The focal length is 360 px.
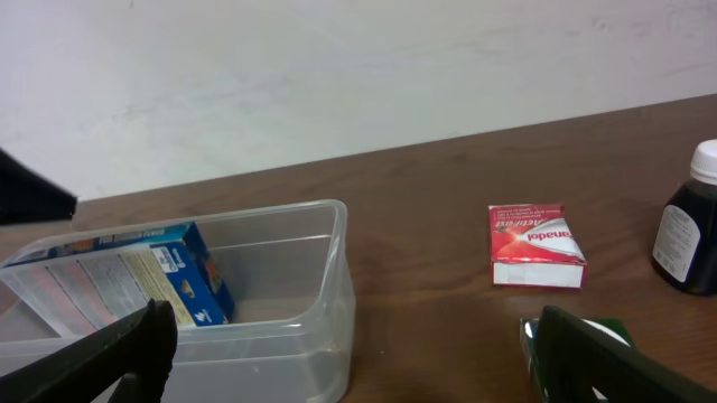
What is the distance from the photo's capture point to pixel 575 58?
0.542m

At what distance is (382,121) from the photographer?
0.596 m

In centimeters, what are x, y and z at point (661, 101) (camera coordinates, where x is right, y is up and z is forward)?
(48.7, 15.7, 57.2)

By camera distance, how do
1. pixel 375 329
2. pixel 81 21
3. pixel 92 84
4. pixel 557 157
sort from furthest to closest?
pixel 92 84
pixel 81 21
pixel 557 157
pixel 375 329

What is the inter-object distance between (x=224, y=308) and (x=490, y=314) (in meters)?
0.228

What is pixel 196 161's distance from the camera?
0.637 m

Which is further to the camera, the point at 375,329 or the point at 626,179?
the point at 626,179

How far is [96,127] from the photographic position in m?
0.607

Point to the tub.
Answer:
(325, 302)

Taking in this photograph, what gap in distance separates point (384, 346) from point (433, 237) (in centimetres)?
14.3

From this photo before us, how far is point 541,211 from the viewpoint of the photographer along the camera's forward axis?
0.331 meters

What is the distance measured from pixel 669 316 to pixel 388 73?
1.456ft

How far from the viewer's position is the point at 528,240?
305 millimetres

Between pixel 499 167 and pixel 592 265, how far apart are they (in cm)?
20.7

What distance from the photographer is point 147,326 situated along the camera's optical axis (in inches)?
3.25

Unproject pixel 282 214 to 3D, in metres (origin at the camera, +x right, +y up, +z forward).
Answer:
(-0.059, -0.012, 0.299)

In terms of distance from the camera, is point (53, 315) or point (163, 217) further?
point (163, 217)

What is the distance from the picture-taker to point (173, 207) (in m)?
0.592

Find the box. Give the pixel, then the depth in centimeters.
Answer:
(134, 274), 29.6 centimeters
